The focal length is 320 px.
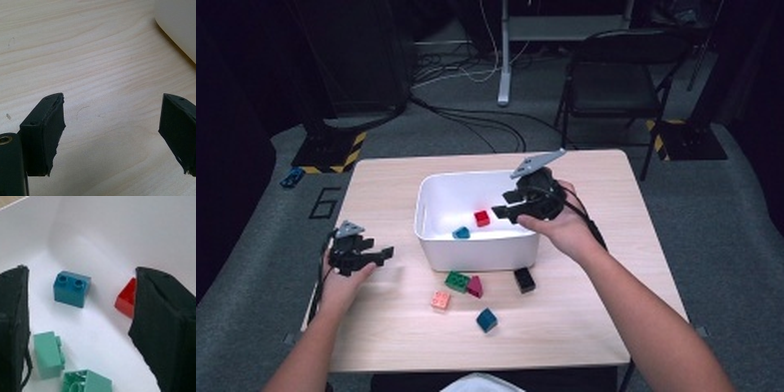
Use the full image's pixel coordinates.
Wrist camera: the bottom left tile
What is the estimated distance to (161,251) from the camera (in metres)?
0.31

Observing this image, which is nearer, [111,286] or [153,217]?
[153,217]

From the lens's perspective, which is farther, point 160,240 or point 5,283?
point 160,240

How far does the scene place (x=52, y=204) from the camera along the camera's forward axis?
1.072ft

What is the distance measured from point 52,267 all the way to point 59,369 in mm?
123

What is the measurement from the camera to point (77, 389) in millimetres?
278

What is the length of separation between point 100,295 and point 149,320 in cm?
25.4

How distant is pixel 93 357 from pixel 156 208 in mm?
148

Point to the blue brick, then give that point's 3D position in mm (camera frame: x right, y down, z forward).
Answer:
(73, 288), at (-25, -6, 316)

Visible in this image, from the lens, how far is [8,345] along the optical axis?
71mm

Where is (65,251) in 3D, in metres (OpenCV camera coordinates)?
(-0.038, -0.050, 0.369)

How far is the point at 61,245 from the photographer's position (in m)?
0.37

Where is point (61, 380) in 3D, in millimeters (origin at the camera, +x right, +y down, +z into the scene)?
(-34, 79, 295)

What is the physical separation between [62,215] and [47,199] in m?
0.04

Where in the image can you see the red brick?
(126, 296)

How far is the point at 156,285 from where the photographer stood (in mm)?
91

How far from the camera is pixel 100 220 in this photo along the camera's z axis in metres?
0.35

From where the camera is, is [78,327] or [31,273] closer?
[78,327]

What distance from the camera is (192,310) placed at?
7.9cm
